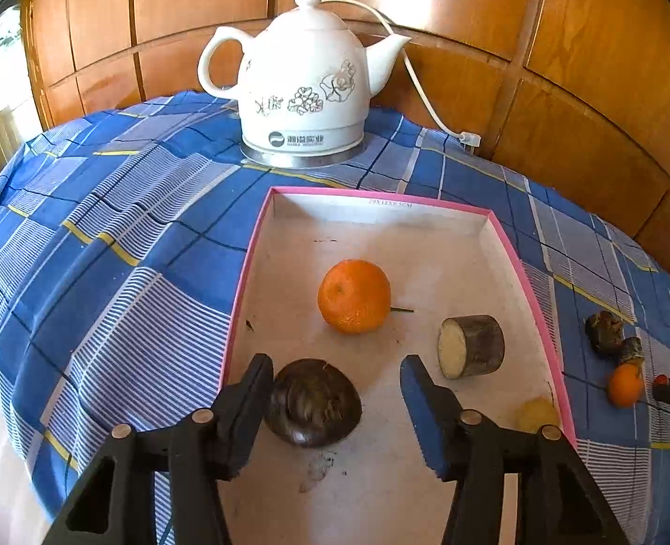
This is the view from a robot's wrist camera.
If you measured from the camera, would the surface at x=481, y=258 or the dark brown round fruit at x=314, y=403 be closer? The dark brown round fruit at x=314, y=403, it seems.
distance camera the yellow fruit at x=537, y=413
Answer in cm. That's 11.9 cm.
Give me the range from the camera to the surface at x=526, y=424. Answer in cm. The depth is 12.1 cm.
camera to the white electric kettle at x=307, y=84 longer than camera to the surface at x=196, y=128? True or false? False
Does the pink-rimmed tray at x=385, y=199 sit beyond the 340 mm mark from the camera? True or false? False
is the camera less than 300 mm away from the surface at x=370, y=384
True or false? True
